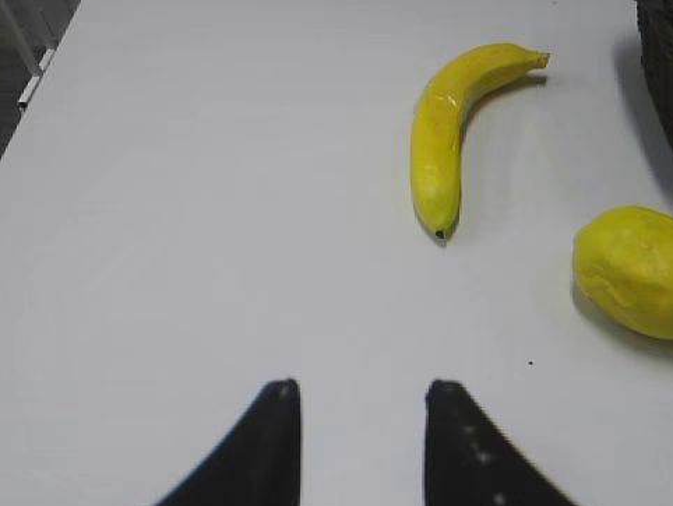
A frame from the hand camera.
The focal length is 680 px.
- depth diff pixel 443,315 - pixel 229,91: -131 mm.
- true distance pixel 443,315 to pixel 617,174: 155 mm.
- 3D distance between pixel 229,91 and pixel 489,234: 223 mm.
